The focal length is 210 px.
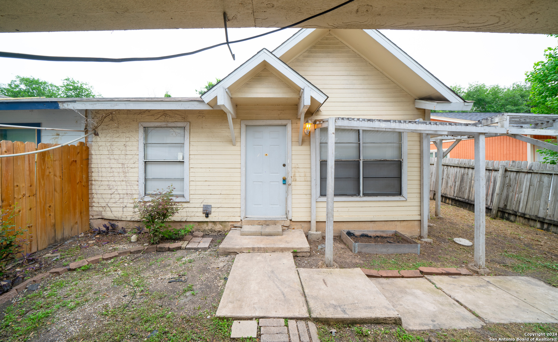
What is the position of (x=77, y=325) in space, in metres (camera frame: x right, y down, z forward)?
(-2.08, 1.60, 2.20)

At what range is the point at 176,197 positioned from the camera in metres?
4.90

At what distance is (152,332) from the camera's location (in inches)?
82.7

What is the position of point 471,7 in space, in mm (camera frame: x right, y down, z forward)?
(1304, -1107, 1440)

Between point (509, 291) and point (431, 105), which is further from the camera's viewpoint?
point (431, 105)

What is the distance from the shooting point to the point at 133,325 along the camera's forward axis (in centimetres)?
218

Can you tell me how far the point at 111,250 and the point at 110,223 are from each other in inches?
47.4

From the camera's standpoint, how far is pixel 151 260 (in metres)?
3.65

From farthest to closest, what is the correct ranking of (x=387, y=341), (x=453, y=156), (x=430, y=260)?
(x=453, y=156)
(x=430, y=260)
(x=387, y=341)

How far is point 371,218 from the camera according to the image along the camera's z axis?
4.92 meters

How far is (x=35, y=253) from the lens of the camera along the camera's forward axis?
3.73 m

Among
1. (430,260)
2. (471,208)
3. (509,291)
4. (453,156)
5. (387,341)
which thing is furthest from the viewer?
(453,156)

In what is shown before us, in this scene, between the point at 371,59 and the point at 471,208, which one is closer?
the point at 371,59

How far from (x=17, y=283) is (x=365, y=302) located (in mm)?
4550

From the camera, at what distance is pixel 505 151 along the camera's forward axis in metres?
11.4

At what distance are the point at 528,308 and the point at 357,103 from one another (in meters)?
4.13

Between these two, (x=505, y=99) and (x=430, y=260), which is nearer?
(x=430, y=260)

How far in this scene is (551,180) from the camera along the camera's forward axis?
17.4ft

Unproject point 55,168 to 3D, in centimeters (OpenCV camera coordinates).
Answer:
(-436, -5, 414)

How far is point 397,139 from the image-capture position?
16.5 feet

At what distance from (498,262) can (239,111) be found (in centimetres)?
573

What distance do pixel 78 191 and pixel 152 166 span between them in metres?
1.57

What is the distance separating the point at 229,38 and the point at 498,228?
785 centimetres
